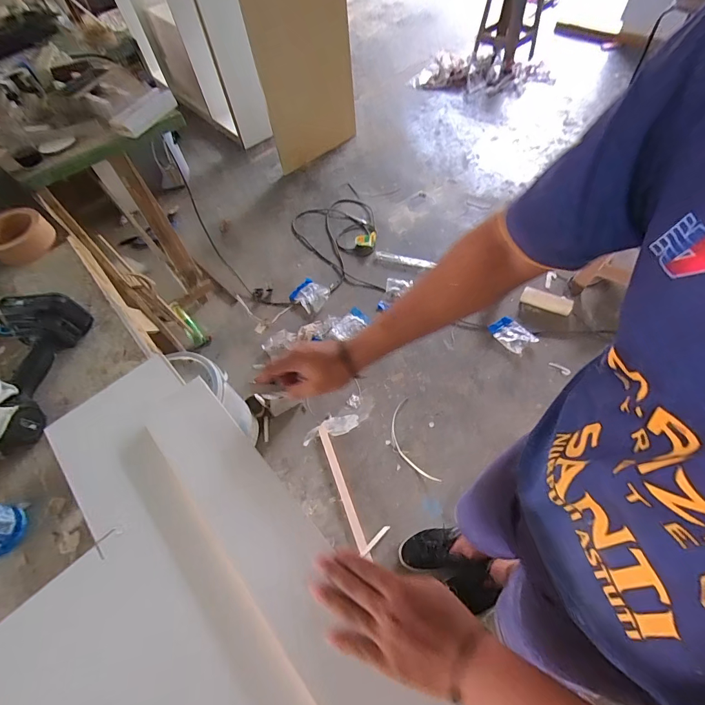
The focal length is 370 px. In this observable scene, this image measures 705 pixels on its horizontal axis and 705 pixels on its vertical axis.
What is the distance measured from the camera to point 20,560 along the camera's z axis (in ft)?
1.526

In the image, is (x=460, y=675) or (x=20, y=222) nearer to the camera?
(x=460, y=675)

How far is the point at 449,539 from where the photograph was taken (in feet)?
3.666

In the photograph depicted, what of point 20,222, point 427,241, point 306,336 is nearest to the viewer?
point 20,222

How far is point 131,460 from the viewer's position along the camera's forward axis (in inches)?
18.97

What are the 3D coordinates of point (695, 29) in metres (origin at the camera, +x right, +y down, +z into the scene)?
(0.186, -0.175, 0.199)

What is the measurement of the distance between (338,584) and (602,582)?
0.231m

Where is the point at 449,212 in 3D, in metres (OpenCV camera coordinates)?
(0.537, -0.772, 2.030)

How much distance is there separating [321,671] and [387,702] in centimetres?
8.0

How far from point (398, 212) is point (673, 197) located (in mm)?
1983

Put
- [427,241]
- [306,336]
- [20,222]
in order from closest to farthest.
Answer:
[20,222] < [306,336] < [427,241]

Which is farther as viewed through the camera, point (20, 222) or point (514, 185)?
point (514, 185)

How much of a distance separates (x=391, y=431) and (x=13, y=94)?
4.846 feet

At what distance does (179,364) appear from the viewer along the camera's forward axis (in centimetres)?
108.6

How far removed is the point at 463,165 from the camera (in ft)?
7.318

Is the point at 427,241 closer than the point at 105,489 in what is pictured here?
No

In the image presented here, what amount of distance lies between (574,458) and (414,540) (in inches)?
37.66

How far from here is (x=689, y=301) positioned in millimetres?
195

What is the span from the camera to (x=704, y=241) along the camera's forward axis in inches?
7.39

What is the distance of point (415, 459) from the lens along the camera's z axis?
50.78 inches

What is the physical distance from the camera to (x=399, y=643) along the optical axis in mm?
324

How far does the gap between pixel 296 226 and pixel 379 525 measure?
1.514 meters

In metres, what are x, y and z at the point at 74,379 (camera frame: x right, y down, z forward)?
(-0.461, 0.044, 0.610)
